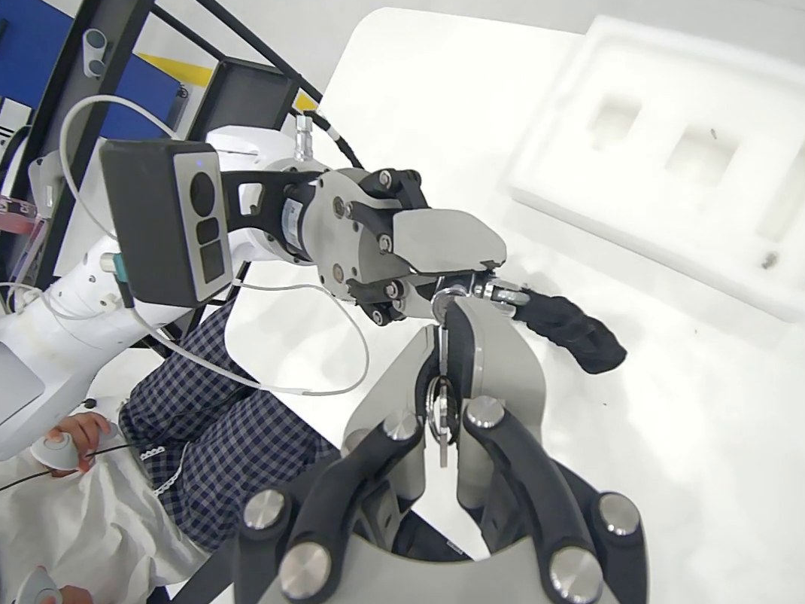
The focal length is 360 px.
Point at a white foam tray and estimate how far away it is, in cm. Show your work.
Pixel: (741, 169)
Edge pixels: (659, 261), (752, 52)
Size in the image = sqrt((752 - 659)^2 + (261 - 52)^2) = 229 px
True size: about 21.4 cm
Depth = focal length * true size / size in the image = 360 * 21.4 / 229 = 33.6 cm
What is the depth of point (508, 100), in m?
0.437
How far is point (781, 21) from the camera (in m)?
0.827
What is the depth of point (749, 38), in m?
0.857
